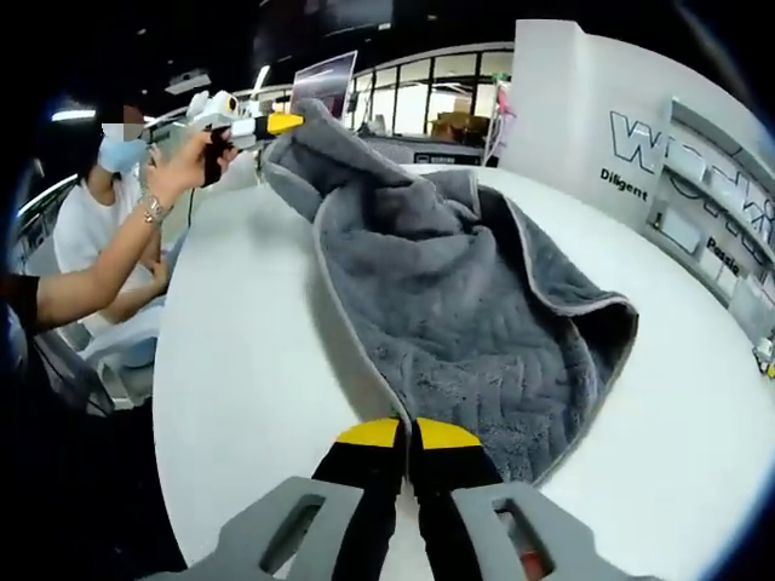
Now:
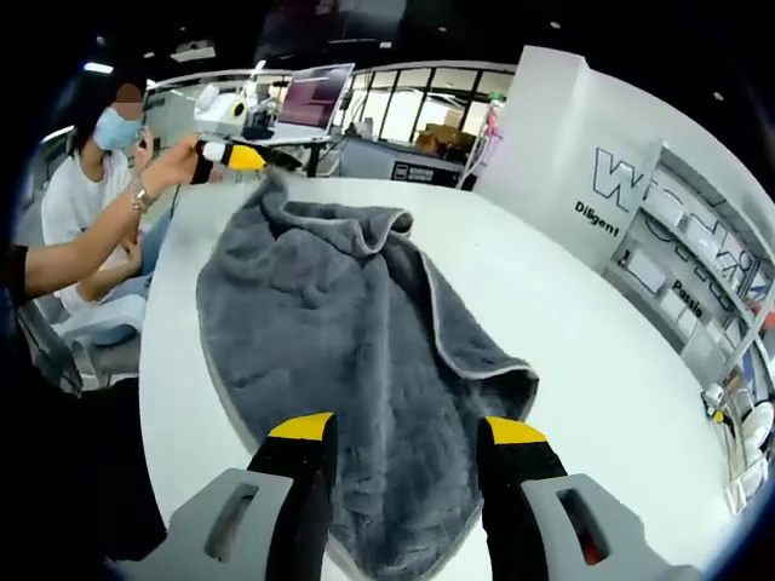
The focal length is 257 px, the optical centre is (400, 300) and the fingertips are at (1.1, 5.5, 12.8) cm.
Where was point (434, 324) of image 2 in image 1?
[525, 265]
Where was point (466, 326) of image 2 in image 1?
[559, 265]
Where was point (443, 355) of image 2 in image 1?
[538, 294]
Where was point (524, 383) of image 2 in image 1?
[624, 320]
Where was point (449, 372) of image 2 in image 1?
[545, 310]
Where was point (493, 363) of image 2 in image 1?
[590, 299]
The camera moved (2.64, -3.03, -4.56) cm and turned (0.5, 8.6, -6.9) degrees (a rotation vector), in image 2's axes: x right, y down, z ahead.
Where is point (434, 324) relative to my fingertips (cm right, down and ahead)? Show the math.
Same point in image 1: (525, 265)
Lens distortion: too large to triangulate
Depth by eye ≈ 27.4 cm
Right of the camera = (x − centre x) × depth / focal length = (434 − 400) × 27.4 / 257 = 3.6 cm
Down from the camera = (y − centre y) × depth / focal length = (324 − 300) × 27.4 / 257 = 2.6 cm
Offset = (right, down, depth) − fingertips = (3.6, 2.6, 27.4) − (1.1, 5.5, 12.8) = (2.5, -2.9, 14.6) cm
Is that point where the fingertips would close? no
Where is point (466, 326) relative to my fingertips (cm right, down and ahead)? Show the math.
Same point in image 1: (559, 265)
Lens distortion: too large to triangulate
Depth by eye ≈ 27.7 cm
Right of the camera ≈ 7.3 cm
Down from the camera ≈ 2.9 cm
Offset = (right, down, depth) − fingertips = (7.3, 2.9, 27.7) − (1.1, 5.5, 12.8) = (6.2, -2.6, 14.9) cm
Is that point where the fingertips would close? no
